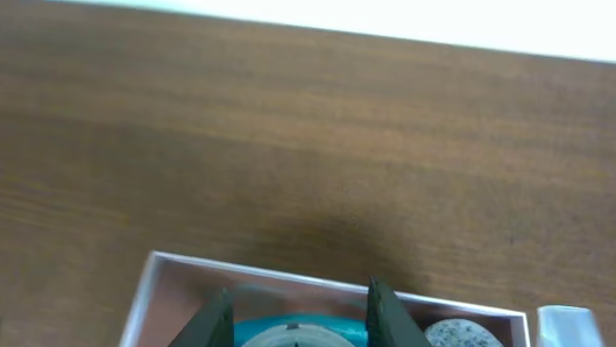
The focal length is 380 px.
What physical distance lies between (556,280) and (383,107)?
0.19 m

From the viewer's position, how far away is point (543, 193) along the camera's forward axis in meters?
0.33

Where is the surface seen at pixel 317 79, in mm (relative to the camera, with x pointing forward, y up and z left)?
(371, 92, -9)

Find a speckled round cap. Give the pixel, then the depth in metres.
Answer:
(460, 346), 0.174 metres

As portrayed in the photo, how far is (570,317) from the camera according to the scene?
0.12 meters

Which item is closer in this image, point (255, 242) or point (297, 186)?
point (255, 242)

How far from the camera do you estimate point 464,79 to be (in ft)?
1.24

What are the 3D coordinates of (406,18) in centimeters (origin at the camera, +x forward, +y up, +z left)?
(37.5, 15.2, -9.6)

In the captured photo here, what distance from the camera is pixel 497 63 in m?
0.39

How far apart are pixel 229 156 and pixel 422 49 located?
0.23 metres

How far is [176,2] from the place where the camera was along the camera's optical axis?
0.39 meters

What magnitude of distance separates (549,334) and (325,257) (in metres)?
0.19

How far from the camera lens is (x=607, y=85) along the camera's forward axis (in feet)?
1.24

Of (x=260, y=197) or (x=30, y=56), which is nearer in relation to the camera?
(x=260, y=197)

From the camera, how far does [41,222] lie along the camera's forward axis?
0.30 metres

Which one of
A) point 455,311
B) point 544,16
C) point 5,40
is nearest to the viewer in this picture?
point 455,311

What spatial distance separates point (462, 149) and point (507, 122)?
54 mm

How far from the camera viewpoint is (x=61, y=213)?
0.987 ft
